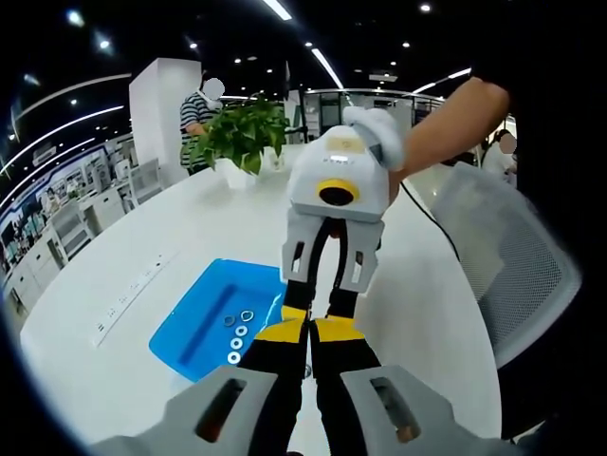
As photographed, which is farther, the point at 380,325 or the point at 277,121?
the point at 277,121

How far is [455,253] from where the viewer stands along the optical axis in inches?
12.23

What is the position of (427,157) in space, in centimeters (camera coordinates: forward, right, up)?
(19.5, 14.1, 8.4)

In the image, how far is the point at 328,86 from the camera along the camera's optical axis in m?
4.717

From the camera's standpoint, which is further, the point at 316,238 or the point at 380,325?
the point at 380,325

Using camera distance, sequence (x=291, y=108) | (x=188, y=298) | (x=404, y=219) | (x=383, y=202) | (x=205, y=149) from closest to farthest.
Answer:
(x=383, y=202) < (x=188, y=298) < (x=404, y=219) < (x=205, y=149) < (x=291, y=108)

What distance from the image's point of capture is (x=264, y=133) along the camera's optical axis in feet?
1.945

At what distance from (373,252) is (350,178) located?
0.238 feet

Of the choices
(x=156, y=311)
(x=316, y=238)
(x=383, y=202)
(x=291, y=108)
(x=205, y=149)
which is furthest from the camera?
(x=291, y=108)

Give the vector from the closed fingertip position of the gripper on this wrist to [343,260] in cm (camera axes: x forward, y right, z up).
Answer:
(4.6, 2.6, 3.2)

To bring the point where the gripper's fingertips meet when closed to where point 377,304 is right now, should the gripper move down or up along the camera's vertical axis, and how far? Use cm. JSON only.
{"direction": "down", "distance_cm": 4.4}

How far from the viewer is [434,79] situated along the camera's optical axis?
3408mm

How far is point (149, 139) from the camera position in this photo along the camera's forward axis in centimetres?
213.5

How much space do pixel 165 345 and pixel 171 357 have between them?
1.7 cm

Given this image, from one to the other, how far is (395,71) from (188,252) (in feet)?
18.931

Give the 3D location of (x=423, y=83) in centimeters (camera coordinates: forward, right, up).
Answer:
(378.1, 322.4, 405.2)

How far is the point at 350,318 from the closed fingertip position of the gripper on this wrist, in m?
0.043

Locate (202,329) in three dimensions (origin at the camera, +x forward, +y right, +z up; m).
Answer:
(0.215, -0.140, -0.133)

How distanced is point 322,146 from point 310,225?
73mm

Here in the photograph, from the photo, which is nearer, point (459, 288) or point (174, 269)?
point (459, 288)

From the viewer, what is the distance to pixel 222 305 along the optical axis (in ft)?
0.835

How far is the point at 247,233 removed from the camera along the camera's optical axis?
0.430 meters

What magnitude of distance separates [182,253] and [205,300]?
19.8 centimetres

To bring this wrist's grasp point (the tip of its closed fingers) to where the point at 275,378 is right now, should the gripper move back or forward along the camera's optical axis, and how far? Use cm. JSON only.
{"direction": "back", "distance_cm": 6.3}

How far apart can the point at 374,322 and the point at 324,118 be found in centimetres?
609.7

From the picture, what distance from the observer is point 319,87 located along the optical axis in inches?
188.26

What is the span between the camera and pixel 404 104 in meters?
4.528
